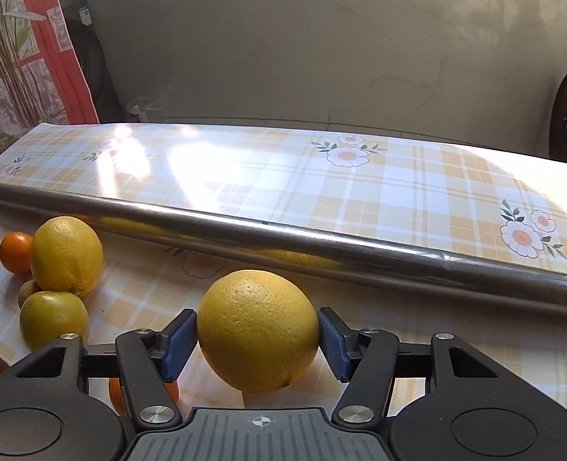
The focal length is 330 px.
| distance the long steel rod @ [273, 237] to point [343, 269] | 0.045 m. |
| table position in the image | [432, 191] |
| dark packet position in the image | No dark packet in this image. |
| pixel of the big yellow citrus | [257, 330] |
